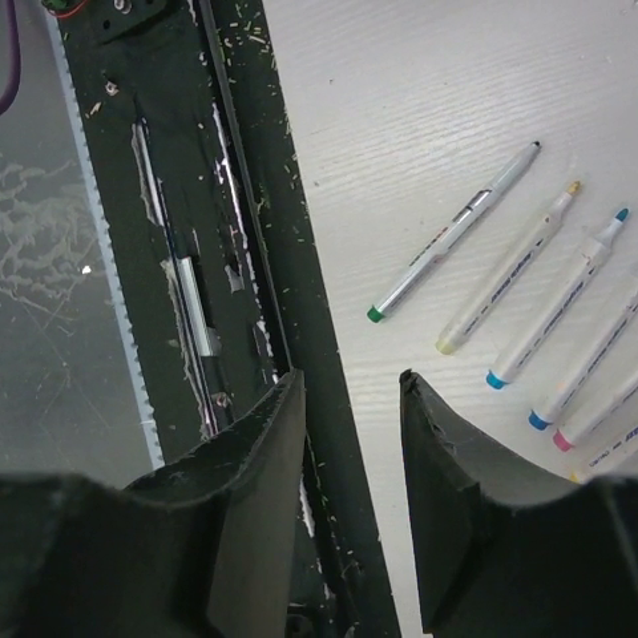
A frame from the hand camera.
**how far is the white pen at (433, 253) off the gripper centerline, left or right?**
1.7 in right

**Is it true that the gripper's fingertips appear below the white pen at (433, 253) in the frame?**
yes

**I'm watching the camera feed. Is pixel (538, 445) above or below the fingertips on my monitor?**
below

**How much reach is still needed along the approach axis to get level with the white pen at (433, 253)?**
5.1 in

